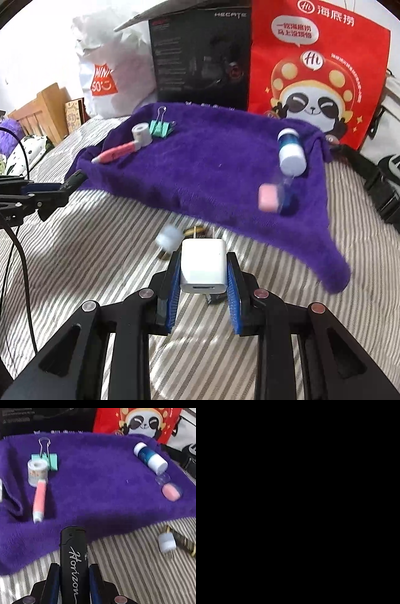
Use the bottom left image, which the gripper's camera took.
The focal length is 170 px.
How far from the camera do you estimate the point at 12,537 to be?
5.40 inches

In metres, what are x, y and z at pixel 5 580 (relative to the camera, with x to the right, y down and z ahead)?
(-0.092, 0.074, 0.136)

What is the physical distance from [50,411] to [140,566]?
1.047 feet

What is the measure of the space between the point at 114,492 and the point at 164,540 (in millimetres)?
105

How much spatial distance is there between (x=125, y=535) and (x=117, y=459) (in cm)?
18.0

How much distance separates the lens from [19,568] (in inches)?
5.79

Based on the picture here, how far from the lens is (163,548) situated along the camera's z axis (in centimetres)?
19.8

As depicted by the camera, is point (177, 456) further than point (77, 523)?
Yes

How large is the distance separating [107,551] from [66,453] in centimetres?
20.1

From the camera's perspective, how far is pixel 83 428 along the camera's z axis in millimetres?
351

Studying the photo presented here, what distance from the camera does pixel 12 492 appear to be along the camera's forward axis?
0.18 meters

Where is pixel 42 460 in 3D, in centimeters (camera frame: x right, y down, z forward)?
(-7.8, -6.7, 22.6)

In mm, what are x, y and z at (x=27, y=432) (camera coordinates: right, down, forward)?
(-140, -159, 304)

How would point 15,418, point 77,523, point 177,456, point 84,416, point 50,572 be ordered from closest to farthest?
point 50,572 < point 77,523 < point 15,418 < point 84,416 < point 177,456

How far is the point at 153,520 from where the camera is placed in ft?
0.74

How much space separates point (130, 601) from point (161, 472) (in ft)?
1.02

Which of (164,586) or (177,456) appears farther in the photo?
(177,456)

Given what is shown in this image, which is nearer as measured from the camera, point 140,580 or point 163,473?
point 140,580

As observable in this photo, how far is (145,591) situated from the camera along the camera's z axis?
0.17 m

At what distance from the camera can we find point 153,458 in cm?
32.2

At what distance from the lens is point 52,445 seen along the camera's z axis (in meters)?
0.29

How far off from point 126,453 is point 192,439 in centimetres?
23.1

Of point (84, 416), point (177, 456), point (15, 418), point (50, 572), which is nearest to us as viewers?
point (50, 572)
